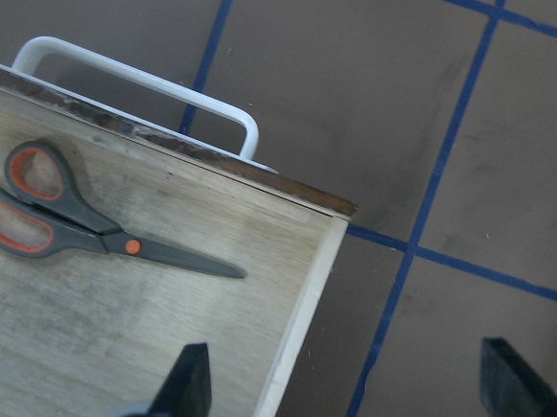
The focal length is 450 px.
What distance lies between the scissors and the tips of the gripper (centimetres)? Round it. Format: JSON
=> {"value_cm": 24}
